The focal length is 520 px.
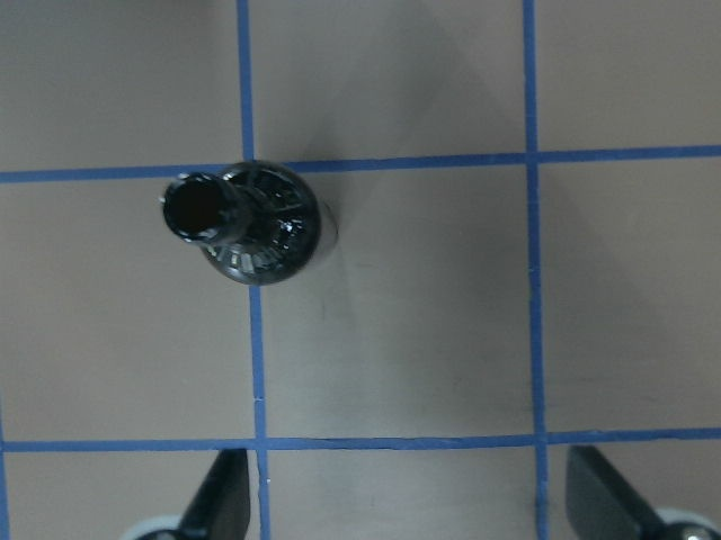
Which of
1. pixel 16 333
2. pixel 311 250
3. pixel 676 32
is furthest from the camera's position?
pixel 16 333

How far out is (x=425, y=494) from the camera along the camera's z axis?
457 millimetres

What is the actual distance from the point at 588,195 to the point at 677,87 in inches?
4.58

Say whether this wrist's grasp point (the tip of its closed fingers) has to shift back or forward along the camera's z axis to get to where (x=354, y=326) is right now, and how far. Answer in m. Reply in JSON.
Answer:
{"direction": "forward", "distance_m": 0.292}

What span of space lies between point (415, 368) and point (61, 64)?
404mm

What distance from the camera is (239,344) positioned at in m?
0.456

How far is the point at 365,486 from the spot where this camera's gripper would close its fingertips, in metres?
0.326

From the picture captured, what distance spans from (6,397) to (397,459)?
354 millimetres

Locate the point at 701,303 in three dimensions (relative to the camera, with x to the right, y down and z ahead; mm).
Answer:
(287, 29, 443)

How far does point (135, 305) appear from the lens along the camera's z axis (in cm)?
45.8

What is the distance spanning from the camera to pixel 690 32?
43.4 centimetres

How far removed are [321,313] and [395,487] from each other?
16.7 centimetres

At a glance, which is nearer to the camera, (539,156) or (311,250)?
(311,250)

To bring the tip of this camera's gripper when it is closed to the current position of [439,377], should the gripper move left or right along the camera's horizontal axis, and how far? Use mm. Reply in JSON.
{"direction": "right", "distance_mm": 53}

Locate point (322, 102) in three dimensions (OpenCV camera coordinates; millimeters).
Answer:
(-36, -142, 445)

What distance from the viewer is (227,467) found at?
13.3cm

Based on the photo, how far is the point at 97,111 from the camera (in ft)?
1.479

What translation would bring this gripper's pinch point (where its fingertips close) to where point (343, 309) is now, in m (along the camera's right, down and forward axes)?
(-0.031, -0.023, 0.292)

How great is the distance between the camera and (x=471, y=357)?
451mm

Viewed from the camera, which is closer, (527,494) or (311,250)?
(311,250)

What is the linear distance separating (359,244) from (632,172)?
0.239 meters

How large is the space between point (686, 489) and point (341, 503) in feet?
0.985

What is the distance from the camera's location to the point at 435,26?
0.439m

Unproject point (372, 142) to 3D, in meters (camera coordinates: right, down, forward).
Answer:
(0.006, -0.109, 0.445)

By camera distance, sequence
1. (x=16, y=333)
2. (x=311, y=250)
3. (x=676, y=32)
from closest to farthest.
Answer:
1. (x=311, y=250)
2. (x=676, y=32)
3. (x=16, y=333)

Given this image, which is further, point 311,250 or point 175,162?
point 175,162

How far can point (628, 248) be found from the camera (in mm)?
443
